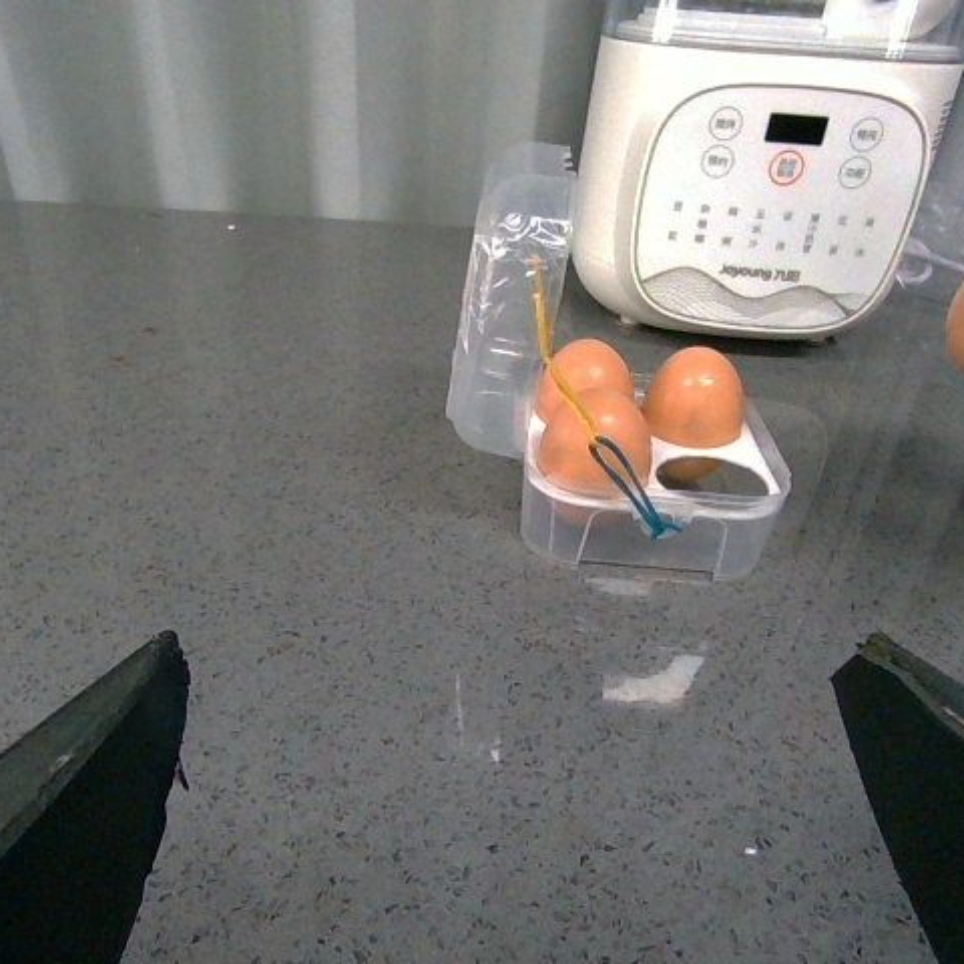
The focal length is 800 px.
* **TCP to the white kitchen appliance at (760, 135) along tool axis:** 39.3 cm
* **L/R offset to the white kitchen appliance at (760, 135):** 16.5 cm right
